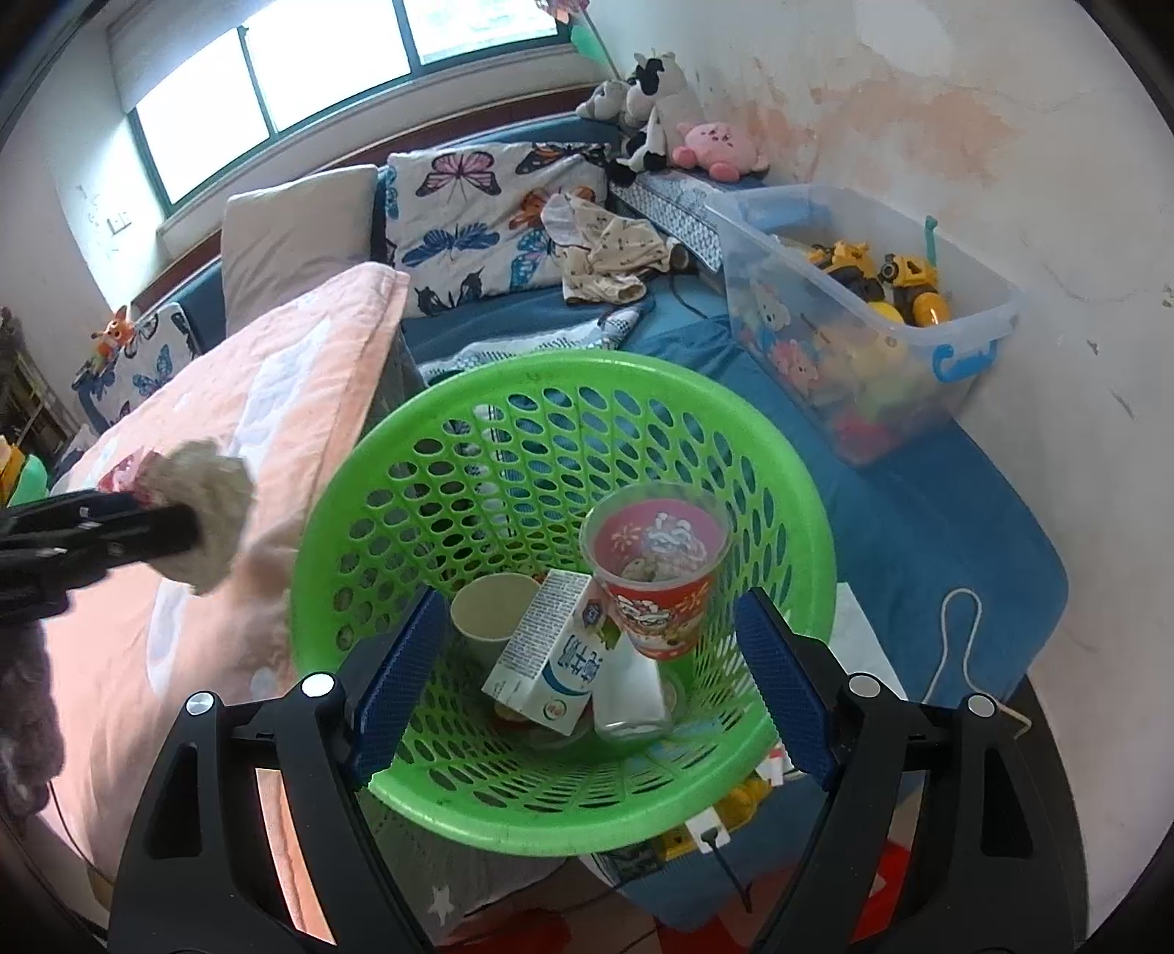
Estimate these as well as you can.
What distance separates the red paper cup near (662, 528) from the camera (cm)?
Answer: About 28.0 cm from the camera.
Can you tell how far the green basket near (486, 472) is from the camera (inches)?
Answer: It's roughly 12.7 in from the lens.
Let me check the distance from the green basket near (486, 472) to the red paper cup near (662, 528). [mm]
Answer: That's roughly 132 mm.
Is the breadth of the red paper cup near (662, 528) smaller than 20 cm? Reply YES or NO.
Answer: YES
